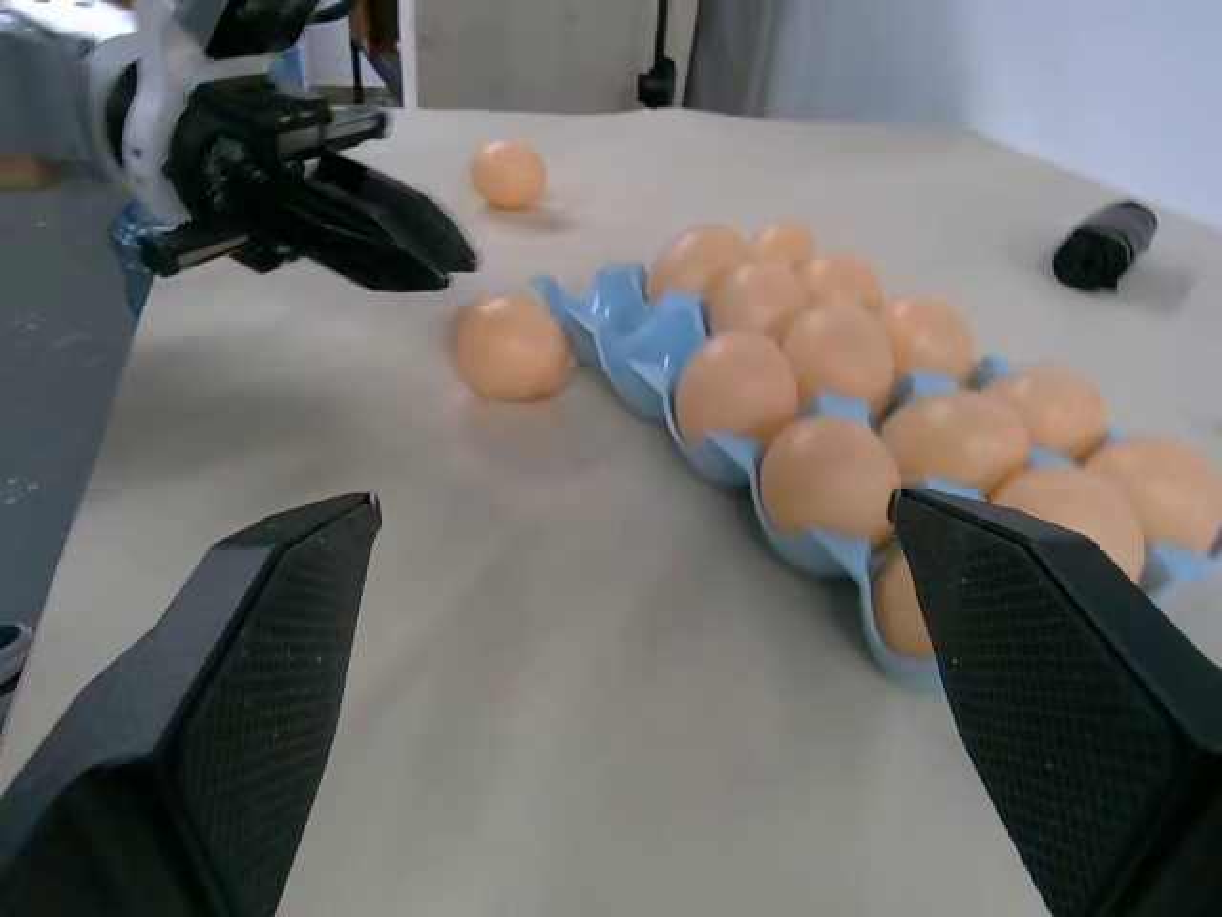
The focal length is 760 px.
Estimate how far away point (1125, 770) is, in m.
0.060
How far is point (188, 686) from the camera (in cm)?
5.9
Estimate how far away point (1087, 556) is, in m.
0.073
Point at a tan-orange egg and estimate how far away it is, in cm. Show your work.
Pixel: (736, 386)
Opposite edges: (676, 388), (794, 385)
Size in the image = √((794 - 676)² + (388 - 385)²) = 118 px
Real size ≈ 3.9 cm
Distance from the camera = focal length × real size / size in the image = 760 × 3.9 / 118 = 25.1 cm
